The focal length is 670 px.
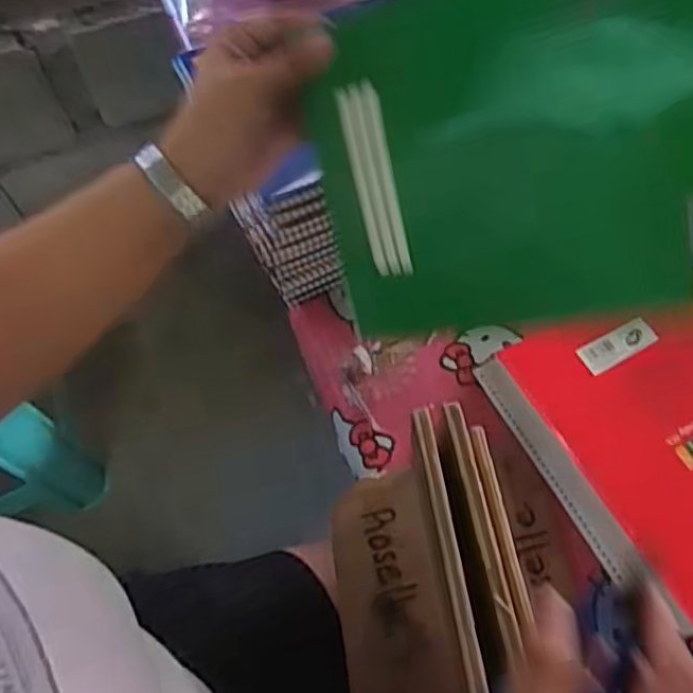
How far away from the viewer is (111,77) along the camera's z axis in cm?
121.7

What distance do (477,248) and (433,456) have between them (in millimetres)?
264

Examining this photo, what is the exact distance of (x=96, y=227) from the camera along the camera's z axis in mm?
423

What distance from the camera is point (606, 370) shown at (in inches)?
21.42

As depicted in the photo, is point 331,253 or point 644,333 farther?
point 331,253

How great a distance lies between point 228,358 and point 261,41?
0.958 meters

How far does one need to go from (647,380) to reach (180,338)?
968 millimetres

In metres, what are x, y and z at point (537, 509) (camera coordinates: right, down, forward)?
(0.153, 0.128, 0.521)

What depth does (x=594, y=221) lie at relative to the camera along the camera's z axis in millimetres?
580

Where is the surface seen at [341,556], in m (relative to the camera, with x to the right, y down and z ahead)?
(0.000, 0.159, 0.525)

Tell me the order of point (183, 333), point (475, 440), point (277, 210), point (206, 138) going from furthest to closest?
point (183, 333), point (277, 210), point (475, 440), point (206, 138)

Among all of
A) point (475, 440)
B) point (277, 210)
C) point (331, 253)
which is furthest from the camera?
point (331, 253)

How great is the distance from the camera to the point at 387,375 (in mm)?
597

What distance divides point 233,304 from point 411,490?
0.848m

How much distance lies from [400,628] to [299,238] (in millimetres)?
314

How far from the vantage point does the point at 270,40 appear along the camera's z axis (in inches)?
16.56

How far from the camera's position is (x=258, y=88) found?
413 millimetres

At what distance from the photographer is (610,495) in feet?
1.636

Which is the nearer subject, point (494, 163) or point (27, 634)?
point (27, 634)

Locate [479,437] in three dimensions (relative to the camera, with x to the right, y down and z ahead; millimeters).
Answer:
(100, 66, 491)

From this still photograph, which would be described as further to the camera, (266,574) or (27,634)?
(266,574)

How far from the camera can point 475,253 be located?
63.3cm

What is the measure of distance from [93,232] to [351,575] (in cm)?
30.0
